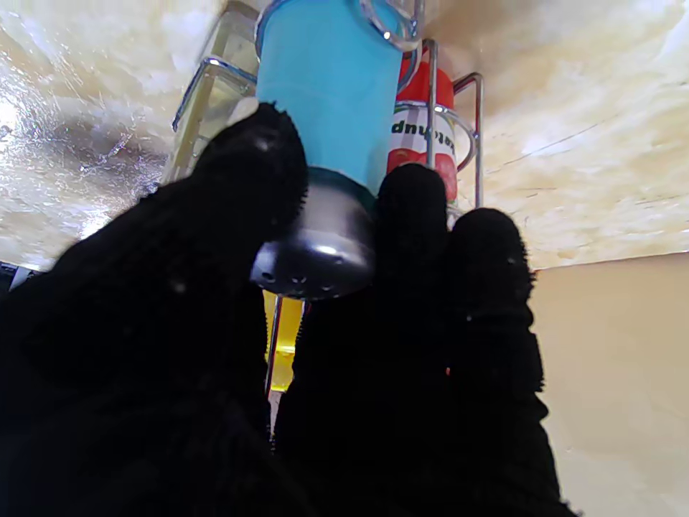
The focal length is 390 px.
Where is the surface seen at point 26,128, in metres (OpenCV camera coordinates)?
(-0.208, -0.085, 0.235)

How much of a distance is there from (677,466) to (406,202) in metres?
0.315

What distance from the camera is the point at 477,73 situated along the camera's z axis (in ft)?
0.573

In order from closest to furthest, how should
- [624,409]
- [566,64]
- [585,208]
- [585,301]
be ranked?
[566,64] → [585,208] → [624,409] → [585,301]

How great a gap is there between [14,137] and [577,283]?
0.464 m

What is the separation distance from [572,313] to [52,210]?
499 mm

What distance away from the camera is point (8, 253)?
0.537 metres

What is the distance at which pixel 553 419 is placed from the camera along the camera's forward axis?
333 mm

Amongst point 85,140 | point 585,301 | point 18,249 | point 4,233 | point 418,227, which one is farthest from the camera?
point 18,249

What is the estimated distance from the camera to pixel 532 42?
0.159 m

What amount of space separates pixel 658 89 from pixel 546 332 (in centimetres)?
24.1

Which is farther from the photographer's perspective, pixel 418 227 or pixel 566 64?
pixel 566 64

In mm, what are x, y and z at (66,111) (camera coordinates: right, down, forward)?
(-164, -87, 215)

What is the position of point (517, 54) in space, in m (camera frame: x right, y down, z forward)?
(0.068, -0.081, 0.165)

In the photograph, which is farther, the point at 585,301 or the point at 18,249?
the point at 18,249

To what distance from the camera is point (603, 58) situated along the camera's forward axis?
0.540ft

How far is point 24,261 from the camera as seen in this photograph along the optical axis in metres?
0.563

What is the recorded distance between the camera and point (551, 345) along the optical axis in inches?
14.31

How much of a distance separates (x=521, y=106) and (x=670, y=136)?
0.077 metres

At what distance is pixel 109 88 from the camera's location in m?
0.196

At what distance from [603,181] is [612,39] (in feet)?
0.353

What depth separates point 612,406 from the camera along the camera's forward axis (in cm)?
31.9

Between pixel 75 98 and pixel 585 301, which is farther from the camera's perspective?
pixel 585 301
